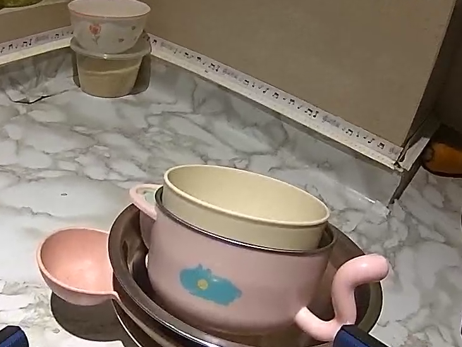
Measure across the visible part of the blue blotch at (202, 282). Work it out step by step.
Physical size ≈ 3.6 cm
Endpoints: (181, 271), (235, 300)
Apparent size = √((235 - 181)² + (300 - 271)²) = 61 px
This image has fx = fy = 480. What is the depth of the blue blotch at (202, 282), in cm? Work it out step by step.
Depth = focal length · physical size / apparent size = 480 · 3.6 / 61 = 28.3 cm
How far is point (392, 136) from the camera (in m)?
0.52
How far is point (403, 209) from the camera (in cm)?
55.6
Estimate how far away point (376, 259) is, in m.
0.26
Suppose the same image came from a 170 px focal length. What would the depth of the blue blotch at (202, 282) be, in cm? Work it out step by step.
Depth = focal length · physical size / apparent size = 170 · 3.6 / 61 = 10.0 cm
